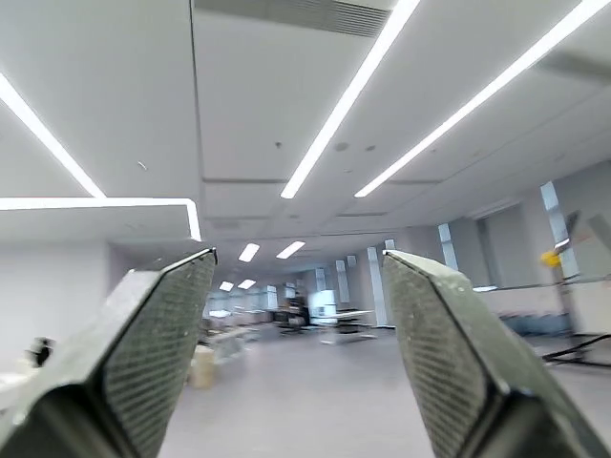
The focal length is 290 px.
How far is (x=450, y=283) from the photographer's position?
0.068 m

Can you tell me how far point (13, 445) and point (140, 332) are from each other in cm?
2.4

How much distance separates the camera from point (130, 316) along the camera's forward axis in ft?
0.194

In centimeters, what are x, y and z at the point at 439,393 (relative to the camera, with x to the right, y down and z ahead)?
(3.1, 3.4, 6.6)

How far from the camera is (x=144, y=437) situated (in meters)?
0.062

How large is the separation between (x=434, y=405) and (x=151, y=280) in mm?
73

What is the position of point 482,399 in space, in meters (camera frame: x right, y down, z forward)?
(0.032, 0.028, 0.053)

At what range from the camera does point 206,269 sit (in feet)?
0.306

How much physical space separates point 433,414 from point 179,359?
65 mm

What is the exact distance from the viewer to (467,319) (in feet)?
0.198

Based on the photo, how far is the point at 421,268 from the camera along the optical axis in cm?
7.4

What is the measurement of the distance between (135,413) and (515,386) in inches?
2.82

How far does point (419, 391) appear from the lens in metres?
0.076

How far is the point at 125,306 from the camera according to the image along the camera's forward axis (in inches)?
2.41

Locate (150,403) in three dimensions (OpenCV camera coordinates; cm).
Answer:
(-3.4, 3.5, 6.4)

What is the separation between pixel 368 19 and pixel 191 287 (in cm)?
179.2

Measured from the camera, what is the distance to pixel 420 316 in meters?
0.073
